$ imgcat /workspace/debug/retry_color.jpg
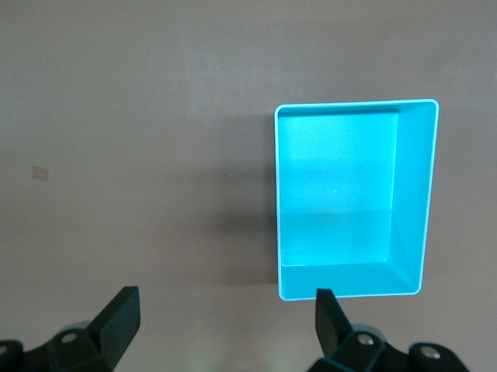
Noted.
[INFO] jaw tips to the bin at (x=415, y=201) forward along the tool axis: 33.1cm
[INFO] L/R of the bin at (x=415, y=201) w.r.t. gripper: right
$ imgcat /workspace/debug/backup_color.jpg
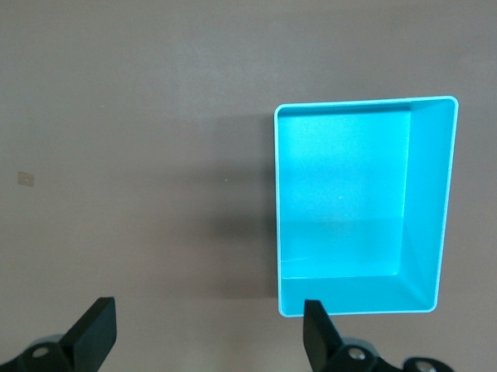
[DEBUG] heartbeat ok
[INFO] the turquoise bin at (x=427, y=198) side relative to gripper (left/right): right
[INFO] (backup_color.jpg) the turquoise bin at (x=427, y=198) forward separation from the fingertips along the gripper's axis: 32.1cm
